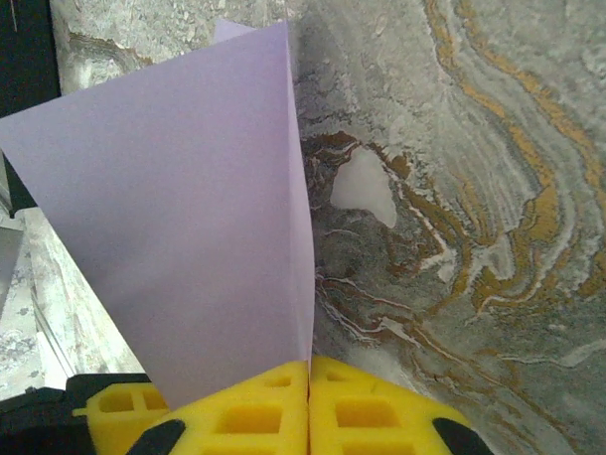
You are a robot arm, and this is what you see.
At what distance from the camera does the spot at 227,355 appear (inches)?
About 4.4 in.
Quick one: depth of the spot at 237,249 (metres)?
About 0.103 m.
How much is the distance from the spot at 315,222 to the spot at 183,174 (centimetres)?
About 4.0 cm.
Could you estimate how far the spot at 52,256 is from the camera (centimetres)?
About 41.9 cm.
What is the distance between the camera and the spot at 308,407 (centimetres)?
About 6.7 cm.
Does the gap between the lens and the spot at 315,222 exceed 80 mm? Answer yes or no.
Yes.
